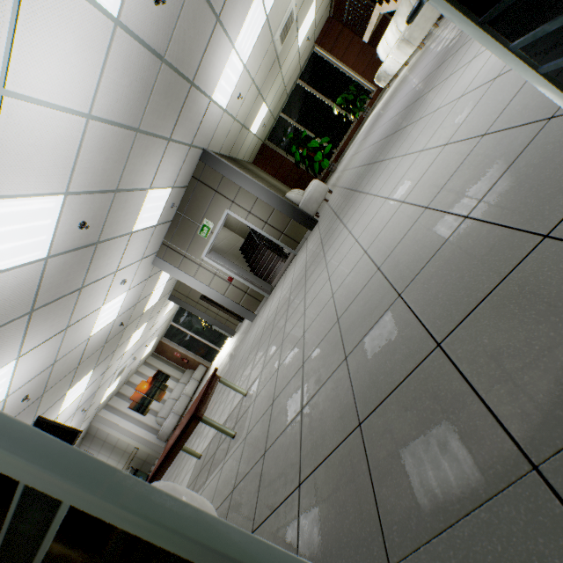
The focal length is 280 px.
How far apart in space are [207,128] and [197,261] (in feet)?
10.9

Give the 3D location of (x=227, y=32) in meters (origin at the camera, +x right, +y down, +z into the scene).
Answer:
(-0.94, -4.35, 4.91)

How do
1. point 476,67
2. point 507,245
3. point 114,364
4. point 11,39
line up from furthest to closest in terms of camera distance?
1. point 114,364
2. point 476,67
3. point 11,39
4. point 507,245

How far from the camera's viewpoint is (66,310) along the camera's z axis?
16.8ft

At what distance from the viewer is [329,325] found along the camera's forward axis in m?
2.31

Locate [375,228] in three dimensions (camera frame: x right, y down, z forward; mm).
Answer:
(871, -495, 2617)

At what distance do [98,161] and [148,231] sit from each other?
9.28 ft

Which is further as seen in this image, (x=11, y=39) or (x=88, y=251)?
(x=88, y=251)

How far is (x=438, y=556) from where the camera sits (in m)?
0.70

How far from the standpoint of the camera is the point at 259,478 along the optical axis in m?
1.90

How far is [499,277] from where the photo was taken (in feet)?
3.30

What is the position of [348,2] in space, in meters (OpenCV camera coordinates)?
(2.25, -9.36, 9.43)

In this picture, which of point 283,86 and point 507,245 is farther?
point 283,86

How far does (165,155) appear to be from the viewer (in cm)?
532

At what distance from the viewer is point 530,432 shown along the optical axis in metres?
0.67

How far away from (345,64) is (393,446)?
13.7m

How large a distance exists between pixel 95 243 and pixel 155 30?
127 inches

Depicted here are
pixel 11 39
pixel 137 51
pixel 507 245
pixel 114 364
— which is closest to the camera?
pixel 507 245

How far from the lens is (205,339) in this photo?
16.2 metres

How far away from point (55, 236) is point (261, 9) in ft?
18.9

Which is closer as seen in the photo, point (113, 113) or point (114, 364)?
point (113, 113)

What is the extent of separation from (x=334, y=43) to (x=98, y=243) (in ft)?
38.3

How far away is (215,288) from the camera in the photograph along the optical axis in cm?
805
